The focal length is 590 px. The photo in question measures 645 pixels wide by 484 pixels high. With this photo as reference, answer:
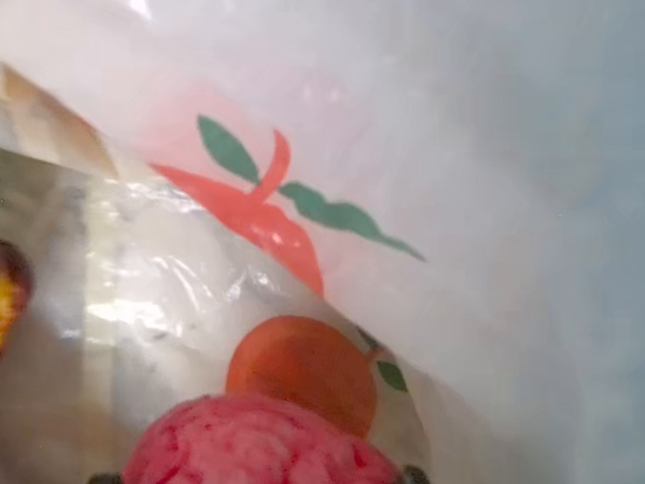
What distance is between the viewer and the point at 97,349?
0.171 meters

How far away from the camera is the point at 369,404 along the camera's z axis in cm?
17.3

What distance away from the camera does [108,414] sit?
0.170 meters

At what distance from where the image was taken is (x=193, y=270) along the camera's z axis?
17.7cm

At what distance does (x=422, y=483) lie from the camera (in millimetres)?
96

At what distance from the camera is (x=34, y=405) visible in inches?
6.55

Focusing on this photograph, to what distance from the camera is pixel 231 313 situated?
0.178 m

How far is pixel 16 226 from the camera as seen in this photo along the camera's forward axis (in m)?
0.168

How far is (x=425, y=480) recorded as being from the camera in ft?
0.319
